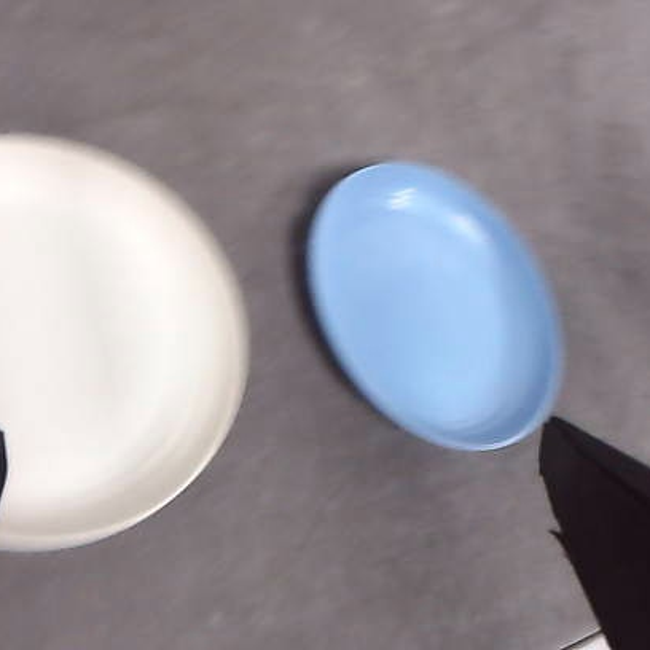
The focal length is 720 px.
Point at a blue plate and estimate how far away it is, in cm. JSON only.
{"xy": [435, 311], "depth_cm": 49.2}
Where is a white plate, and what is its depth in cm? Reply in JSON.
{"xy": [18, 284], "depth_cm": 36.9}
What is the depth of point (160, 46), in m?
0.477
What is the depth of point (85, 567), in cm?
33.3
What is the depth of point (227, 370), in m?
0.394
